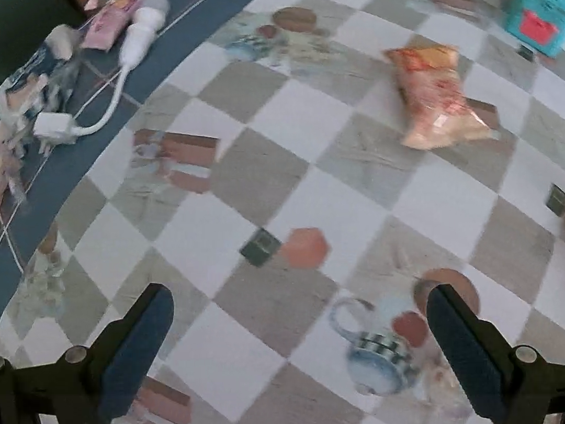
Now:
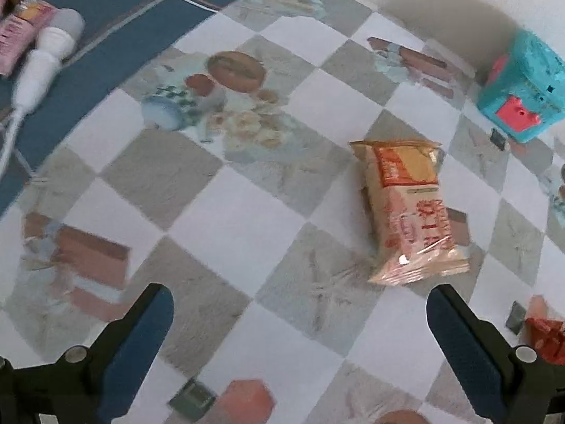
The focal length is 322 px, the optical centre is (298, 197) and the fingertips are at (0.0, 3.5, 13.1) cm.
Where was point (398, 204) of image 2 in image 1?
[419, 82]
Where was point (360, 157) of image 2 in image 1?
[393, 61]
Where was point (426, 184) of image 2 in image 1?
[441, 68]
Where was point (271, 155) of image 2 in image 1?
[325, 69]
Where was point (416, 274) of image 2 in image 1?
[443, 139]
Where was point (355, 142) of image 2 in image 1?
[387, 51]
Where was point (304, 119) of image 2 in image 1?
[349, 44]
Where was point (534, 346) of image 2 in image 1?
out of view
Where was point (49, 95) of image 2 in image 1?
[148, 55]
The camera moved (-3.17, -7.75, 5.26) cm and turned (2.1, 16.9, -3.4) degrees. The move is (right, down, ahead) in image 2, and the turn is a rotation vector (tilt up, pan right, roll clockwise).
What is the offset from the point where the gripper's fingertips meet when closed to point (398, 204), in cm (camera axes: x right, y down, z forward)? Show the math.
Same point in image 1: (419, 82)
Lens distortion: too large to triangulate
Depth by eye: about 18.4 cm
Right of the camera: about 6.0 cm
Down from the camera: about 0.4 cm
Offset = (right, down, depth) - fingertips = (6.0, 0.4, 18.4) - (0.0, 3.5, 13.1) = (6.0, -3.1, 5.3) cm
Is that point where the fingertips would close? no
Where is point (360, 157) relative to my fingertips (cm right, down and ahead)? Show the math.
Same point in image 1: (393, 61)
Lens distortion: too large to triangulate
Depth by eye: about 21.6 cm
Right of the camera = (x - centre x) * depth / focal length = (360 - 298) * 21.6 / 322 = 4.2 cm
Down from the camera = (y - centre y) * depth / focal length = (157 - 197) * 21.6 / 322 = -2.7 cm
Offset = (right, down, depth) - fingertips = (4.2, -2.7, 21.6) - (0.0, 3.5, 13.1) = (4.2, -6.2, 8.5) cm
Is that point where the fingertips would close? no
